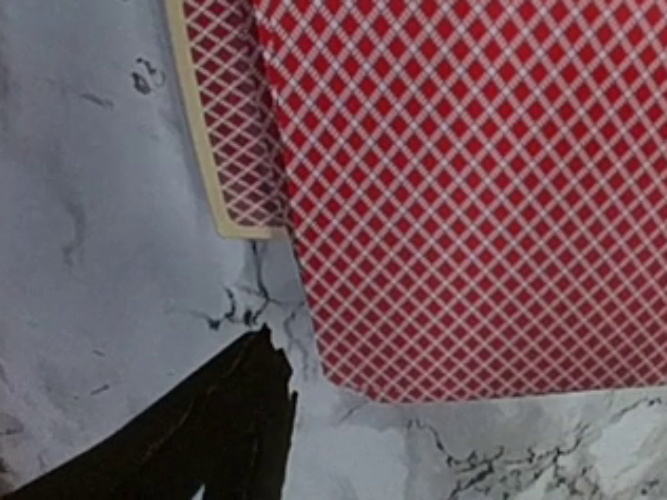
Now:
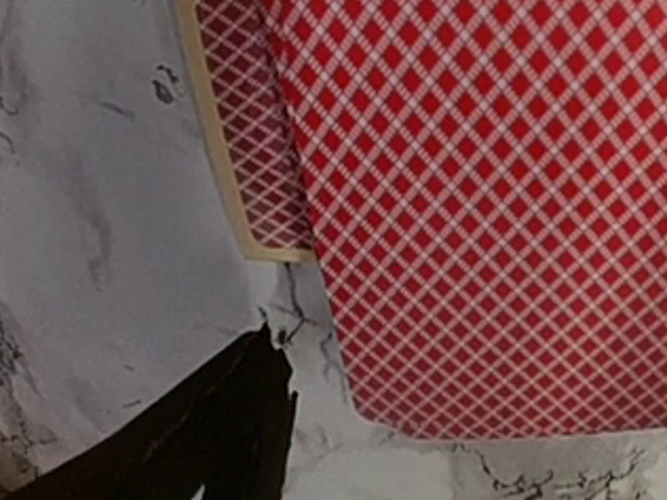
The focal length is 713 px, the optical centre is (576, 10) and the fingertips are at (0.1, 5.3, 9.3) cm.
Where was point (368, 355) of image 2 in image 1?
[336, 320]
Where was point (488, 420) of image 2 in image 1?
[445, 383]
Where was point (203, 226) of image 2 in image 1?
[176, 211]
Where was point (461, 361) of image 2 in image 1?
[421, 325]
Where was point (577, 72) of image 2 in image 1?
[524, 61]
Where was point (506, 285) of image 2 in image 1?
[461, 252]
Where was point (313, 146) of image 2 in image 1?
[293, 126]
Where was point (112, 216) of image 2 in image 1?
[88, 203]
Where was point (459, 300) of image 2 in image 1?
[420, 266]
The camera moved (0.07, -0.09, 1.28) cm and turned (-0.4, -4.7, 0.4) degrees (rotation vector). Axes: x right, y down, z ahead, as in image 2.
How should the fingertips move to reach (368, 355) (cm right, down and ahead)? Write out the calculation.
In image 1: (336, 320)
Lens distortion: significant, but it mostly cancels in the depth
Without the rotation = (336, 320) rotated by (0.4, 4.7, -0.4) degrees = (402, 308)
Parallax in y = 308 - 355 = -47 px
Pixels from centre = 308 - 10 = 298 px
Depth = (focal length × move down - pixels from centre × move ahead) / parallax = (713 × (-0.09) - 298 × 1.28) / (-47) = (-64.17 - 381.44) / (-47) = -445.61 / (-47) = 9.5 cm
Right of the camera ≈ -3.1 cm
Down from the camera ≈ 5.1 cm
Offset = (right, down, depth) - fingertips = (-3.1, 5.1, 9.5) - (0.1, 5.3, 9.3) = (-3.2, -0.2, 0.2) cm
Between the fingers? maybe
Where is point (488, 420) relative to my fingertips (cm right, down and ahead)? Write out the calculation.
In image 1: (445, 383)
Lens distortion: too large to triangulate
Estimated depth ≈ 9.7 cm
Right of the camera ≈ -1.4 cm
Down from the camera ≈ 6.3 cm
Offset = (right, down, depth) - fingertips = (-1.4, 6.3, 9.7) - (0.1, 5.3, 9.3) = (-1.5, 1.0, 0.4) cm
Between the fingers? maybe
